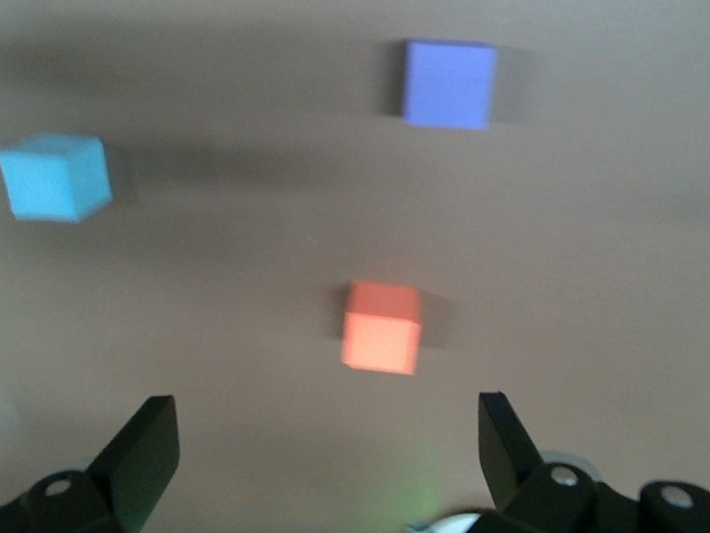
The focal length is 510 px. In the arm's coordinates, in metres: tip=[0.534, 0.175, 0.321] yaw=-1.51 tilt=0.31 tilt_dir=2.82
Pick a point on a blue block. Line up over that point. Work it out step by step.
Blue block: pixel (54, 174)
Spot straight below the gripper: (388, 141)
Offset right in the picture ≈ -0.282 m
Offset up in the picture ≈ -0.015 m
Picture right, in the arm's axes = (cos(yaw), sin(yaw)) = (cos(-1.51), sin(-1.51)) = (0.061, -0.998)
Picture up, in the arm's axes = (-sin(yaw), cos(yaw)) = (0.998, 0.061)
Move = offset right · picture right + offset up · picture up = -0.282 · (0.061, -0.998) + (-0.015) · (0.998, 0.061) = (-0.032, 0.281) m
New position = tip + move = (0.534, 0.175) + (-0.032, 0.281) = (0.502, 0.456) m
Distance to move = √((-0.032)² + 0.281²) = 0.283 m
Lined up to begin with (within 0.02 m)? 0.283 ≥ 0.02, so no
